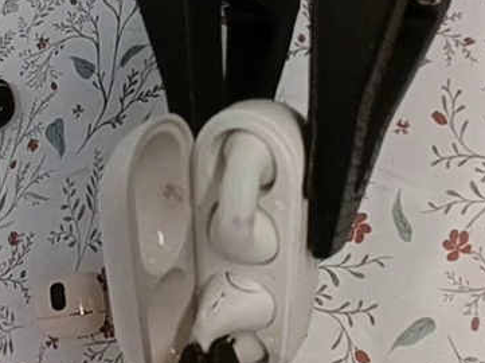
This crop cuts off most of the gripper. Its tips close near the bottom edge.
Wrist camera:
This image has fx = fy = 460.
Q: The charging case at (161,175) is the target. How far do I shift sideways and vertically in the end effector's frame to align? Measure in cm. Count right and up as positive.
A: [-0.9, 4.1]
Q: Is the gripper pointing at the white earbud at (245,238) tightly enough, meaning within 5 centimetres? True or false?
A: True.
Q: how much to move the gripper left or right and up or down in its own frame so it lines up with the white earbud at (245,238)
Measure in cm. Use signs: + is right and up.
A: [0.7, 3.2]
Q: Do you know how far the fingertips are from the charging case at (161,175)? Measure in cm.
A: 4.4
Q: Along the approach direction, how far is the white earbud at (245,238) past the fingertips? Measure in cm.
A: 0.6
